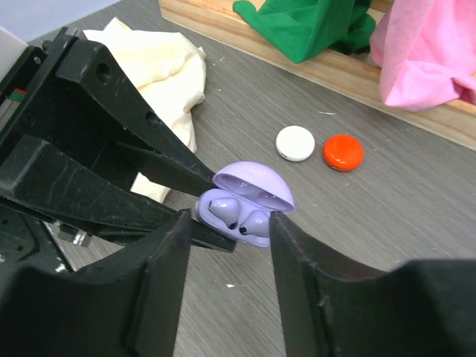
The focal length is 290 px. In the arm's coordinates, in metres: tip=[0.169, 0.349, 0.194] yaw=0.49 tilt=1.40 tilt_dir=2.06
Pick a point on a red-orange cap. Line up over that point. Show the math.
Red-orange cap: at (343, 152)
Going straight down, the gripper lands at: (229, 221)
Error right in the picture: about 0.140 m
Error up in the picture: about 0.153 m
Picture right, in the arm's axes = (cos(yaw), sin(yaw)) = (cos(0.49), sin(0.49)) = (0.882, 0.471)
Picture up, in the arm's axes = (-sin(yaw), cos(yaw)) = (-0.471, 0.882)
Move = error right * picture right + error up * picture up = 0.140 * (0.882, 0.471) + 0.153 * (-0.471, 0.882) = (0.051, 0.201) m
New position = tip + move = (0.169, 0.349) + (0.051, 0.201) = (0.220, 0.550) m
Distance to move = sqrt(0.051^2 + 0.201^2) = 0.207 m
Lined up before the move (within 0.02 m)? 0.207 >= 0.02, so no
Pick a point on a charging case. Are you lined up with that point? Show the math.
Charging case: at (251, 182)
Going straight down, the gripper lands at: (229, 221)
Error right in the picture: about 0.012 m
Error up in the picture: about 0.015 m
Picture right, in the arm's axes = (cos(yaw), sin(yaw)) = (cos(0.49), sin(0.49)) = (0.882, 0.471)
Picture up, in the arm's axes = (-sin(yaw), cos(yaw)) = (-0.471, 0.882)
Move = error right * picture right + error up * picture up = 0.012 * (0.882, 0.471) + 0.015 * (-0.471, 0.882) = (0.004, 0.019) m
New position = tip + move = (0.169, 0.349) + (0.004, 0.019) = (0.173, 0.368) m
Distance to move = sqrt(0.004^2 + 0.019^2) = 0.019 m
Lined up (within 0.02 m)? 0.019 < 0.02, so yes
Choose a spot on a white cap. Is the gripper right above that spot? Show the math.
White cap: at (294, 140)
Going straight down, the gripper lands at: (229, 221)
Error right in the picture: about 0.081 m
Error up in the picture: about 0.170 m
Picture right, in the arm's axes = (cos(yaw), sin(yaw)) = (cos(0.49), sin(0.49)) = (0.882, 0.471)
Picture up, in the arm's axes = (-sin(yaw), cos(yaw)) = (-0.471, 0.882)
Move = error right * picture right + error up * picture up = 0.081 * (0.882, 0.471) + 0.170 * (-0.471, 0.882) = (-0.009, 0.188) m
New position = tip + move = (0.169, 0.349) + (-0.009, 0.188) = (0.160, 0.537) m
Distance to move = sqrt((-0.009)^2 + 0.188^2) = 0.188 m
Lined up (within 0.02 m)? 0.188 >= 0.02, so no
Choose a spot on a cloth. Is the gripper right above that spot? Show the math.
Cloth: at (424, 40)
Going straight down, the gripper lands at: (229, 221)
Error right in the picture: about 0.255 m
Error up in the picture: about 0.291 m
Picture right, in the arm's axes = (cos(yaw), sin(yaw)) = (cos(0.49), sin(0.49)) = (0.882, 0.471)
Picture up, in the arm's axes = (-sin(yaw), cos(yaw)) = (-0.471, 0.882)
Move = error right * picture right + error up * picture up = 0.255 * (0.882, 0.471) + 0.291 * (-0.471, 0.882) = (0.088, 0.377) m
New position = tip + move = (0.169, 0.349) + (0.088, 0.377) = (0.257, 0.726) m
Distance to move = sqrt(0.088^2 + 0.377^2) = 0.387 m
Lined up (within 0.02 m)? 0.387 >= 0.02, so no
